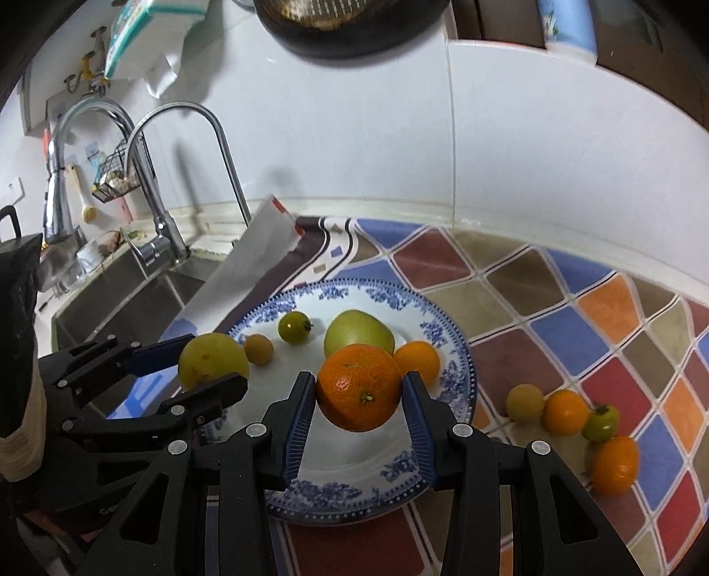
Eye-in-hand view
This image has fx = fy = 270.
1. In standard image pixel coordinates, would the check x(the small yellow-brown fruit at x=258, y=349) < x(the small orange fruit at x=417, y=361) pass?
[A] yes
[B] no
[A]
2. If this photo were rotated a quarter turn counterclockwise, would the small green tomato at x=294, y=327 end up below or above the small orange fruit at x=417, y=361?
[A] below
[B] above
[A]
